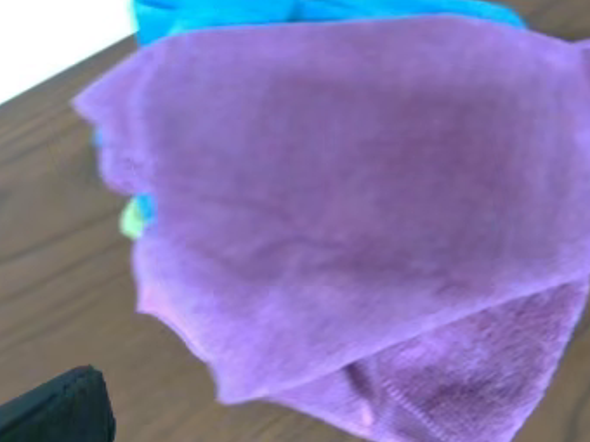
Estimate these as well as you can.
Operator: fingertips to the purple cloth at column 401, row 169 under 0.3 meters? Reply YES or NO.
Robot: YES.
